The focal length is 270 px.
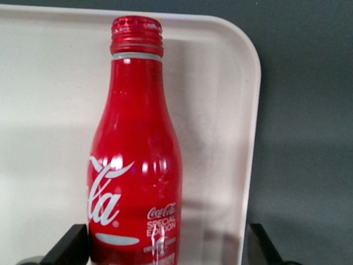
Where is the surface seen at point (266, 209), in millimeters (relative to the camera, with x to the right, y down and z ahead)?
(59, 50, 175)

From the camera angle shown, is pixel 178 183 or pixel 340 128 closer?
pixel 178 183

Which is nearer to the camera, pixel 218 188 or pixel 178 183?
pixel 178 183

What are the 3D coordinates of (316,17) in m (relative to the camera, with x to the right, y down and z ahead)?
(0.088, -0.072, 0.167)

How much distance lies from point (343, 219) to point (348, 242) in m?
0.02

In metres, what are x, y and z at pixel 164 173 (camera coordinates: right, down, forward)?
(-0.005, 0.020, 0.130)

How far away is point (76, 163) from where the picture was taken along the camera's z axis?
0.18 metres

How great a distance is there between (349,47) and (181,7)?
0.11 m

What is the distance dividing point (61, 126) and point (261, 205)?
14.3cm

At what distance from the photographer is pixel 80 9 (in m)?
0.17

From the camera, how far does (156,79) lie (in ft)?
0.45

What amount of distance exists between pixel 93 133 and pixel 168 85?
0.194 ft

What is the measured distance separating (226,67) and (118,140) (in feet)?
0.28

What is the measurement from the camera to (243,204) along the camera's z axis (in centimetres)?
17.4

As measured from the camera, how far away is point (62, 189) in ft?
0.61

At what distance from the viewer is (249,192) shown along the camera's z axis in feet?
0.58

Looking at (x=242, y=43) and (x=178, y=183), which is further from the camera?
(x=242, y=43)

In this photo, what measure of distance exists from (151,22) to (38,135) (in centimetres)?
11.2

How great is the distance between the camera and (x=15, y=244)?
0.19 m

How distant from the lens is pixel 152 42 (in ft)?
0.44

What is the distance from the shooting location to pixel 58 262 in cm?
10.8
